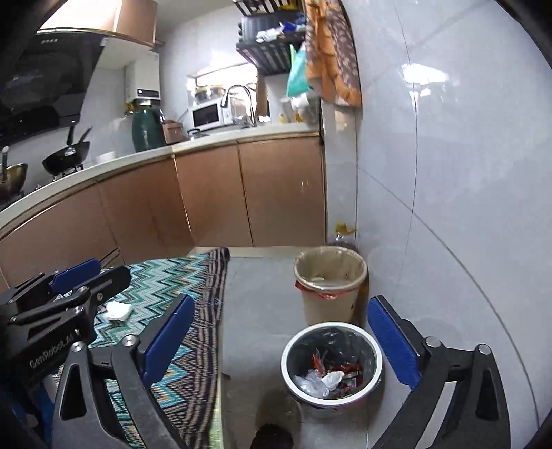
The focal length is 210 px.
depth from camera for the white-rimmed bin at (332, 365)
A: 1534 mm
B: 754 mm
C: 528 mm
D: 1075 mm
C
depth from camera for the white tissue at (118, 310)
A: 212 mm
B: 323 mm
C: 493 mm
B
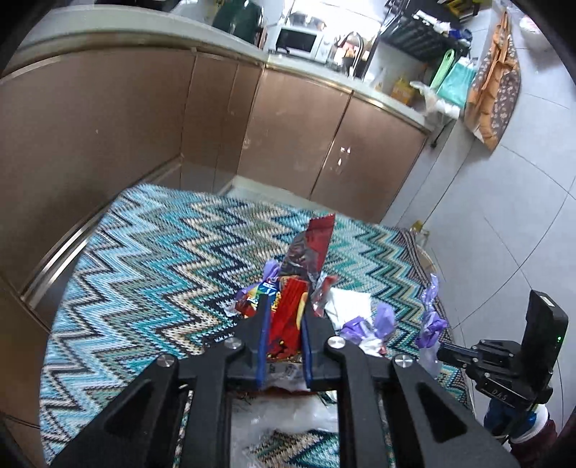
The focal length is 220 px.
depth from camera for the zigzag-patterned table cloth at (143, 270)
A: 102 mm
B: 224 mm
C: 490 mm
B
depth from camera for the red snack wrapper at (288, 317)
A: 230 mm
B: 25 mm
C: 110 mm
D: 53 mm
C
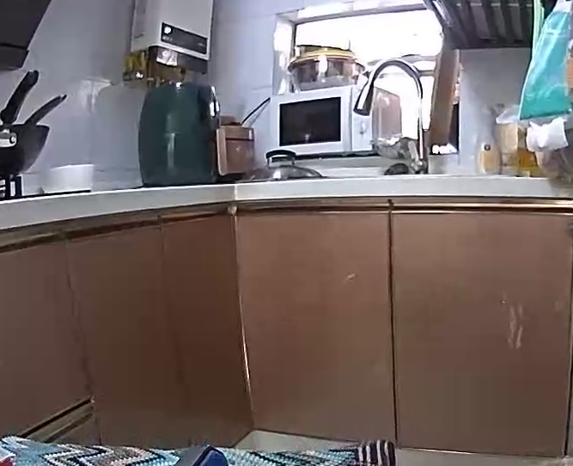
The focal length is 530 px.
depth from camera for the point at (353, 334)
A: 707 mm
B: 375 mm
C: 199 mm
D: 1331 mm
D
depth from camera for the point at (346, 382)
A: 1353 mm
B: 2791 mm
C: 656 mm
A
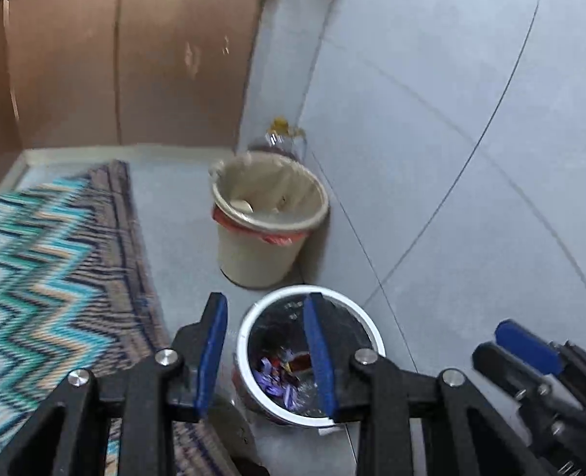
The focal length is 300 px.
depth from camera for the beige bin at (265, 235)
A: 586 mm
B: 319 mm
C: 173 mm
A
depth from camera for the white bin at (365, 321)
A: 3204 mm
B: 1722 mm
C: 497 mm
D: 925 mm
C
